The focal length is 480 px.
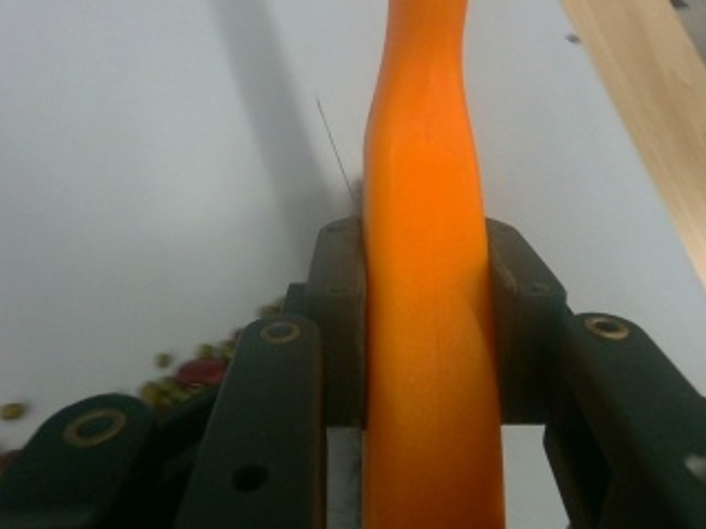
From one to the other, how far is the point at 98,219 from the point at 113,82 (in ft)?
0.15

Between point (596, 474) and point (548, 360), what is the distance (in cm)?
2.0

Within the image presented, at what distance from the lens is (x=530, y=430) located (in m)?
0.15

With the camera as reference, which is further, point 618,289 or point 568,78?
point 568,78

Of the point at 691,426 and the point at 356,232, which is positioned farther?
the point at 356,232

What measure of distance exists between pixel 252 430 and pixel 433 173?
5.8 cm

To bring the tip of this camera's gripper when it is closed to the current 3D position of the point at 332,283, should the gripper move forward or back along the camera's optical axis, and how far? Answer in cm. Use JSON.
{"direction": "back", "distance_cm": 2.9}

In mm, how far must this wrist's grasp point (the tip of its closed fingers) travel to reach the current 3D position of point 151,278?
78

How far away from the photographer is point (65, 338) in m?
0.13

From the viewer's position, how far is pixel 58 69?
149 mm

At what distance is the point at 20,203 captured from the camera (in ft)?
0.45

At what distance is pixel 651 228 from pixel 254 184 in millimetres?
159

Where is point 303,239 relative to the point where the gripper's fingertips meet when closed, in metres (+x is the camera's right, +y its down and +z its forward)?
(-0.030, -0.017, 0.042)

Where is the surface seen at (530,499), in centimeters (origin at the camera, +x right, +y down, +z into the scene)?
(5.7, 7.5, 14.9)

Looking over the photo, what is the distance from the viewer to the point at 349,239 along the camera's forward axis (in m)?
0.10

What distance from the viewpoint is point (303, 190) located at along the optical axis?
0.16 m

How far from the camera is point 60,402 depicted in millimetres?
127

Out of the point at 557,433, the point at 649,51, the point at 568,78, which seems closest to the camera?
the point at 557,433

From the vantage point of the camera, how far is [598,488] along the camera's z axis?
0.06m

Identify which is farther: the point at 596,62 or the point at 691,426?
the point at 596,62

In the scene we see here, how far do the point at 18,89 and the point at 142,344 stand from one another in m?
0.09

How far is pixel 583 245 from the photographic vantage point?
0.18 metres

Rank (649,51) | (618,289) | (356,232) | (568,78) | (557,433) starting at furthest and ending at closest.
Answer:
(649,51) → (568,78) → (618,289) → (356,232) → (557,433)

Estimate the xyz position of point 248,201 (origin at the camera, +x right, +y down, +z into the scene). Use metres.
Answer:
(-0.033, -0.020, 0.153)

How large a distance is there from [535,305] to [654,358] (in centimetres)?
1.8

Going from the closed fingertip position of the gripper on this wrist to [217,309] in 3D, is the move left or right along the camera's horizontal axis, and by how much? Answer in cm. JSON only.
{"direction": "left", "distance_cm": 5.4}

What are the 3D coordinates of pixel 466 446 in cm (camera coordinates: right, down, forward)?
(1.9, 3.0, 7.8)
